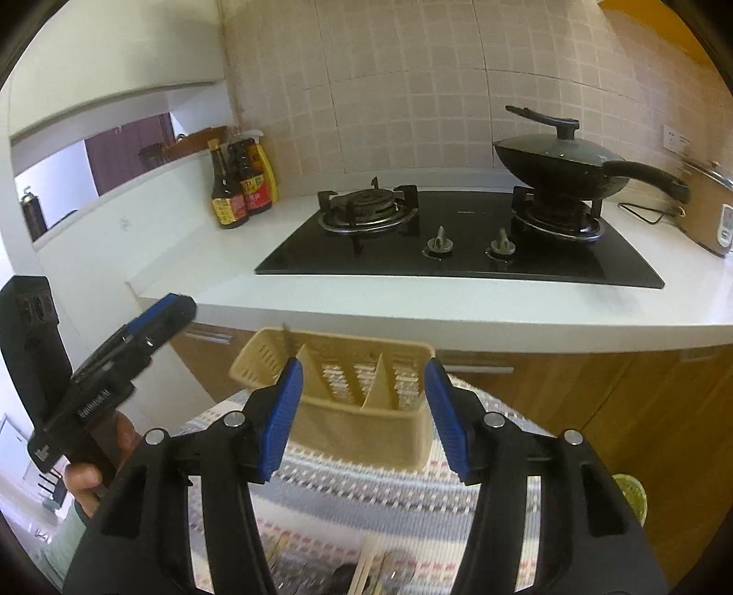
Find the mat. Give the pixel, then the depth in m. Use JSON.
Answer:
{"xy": [367, 494], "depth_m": 0.256}

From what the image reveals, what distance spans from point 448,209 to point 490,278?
10.57 inches

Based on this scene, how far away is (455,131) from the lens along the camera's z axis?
2.161 ft

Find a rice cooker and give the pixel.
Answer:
(710,215)

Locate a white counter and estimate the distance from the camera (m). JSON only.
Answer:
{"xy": [412, 307], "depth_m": 0.332}

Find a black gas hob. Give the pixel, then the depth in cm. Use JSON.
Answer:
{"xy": [458, 247], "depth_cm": 42.4}

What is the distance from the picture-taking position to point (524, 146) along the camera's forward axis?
38.6cm

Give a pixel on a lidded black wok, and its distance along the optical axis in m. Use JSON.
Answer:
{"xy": [564, 170], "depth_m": 0.331}

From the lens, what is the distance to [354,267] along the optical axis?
1.396ft

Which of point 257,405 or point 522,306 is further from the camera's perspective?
point 522,306

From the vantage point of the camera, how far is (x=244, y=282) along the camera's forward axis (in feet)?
1.480

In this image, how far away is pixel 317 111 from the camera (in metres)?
0.713

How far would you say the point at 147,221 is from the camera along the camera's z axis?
0.521 m

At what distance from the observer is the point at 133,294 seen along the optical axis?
499mm

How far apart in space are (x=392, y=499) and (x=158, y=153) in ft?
3.532

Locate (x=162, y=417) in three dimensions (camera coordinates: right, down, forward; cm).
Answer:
(-54.7, 32.4, 56.3)

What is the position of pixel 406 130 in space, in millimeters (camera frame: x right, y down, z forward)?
(116, -475, 695)

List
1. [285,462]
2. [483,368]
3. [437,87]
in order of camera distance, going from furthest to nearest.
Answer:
[437,87] → [483,368] → [285,462]

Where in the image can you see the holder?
(358,408)

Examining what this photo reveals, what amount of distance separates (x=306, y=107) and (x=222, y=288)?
63.1 cm

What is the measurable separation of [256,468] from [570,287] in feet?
1.323

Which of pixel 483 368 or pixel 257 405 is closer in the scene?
pixel 257 405

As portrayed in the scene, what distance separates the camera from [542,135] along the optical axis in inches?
16.70
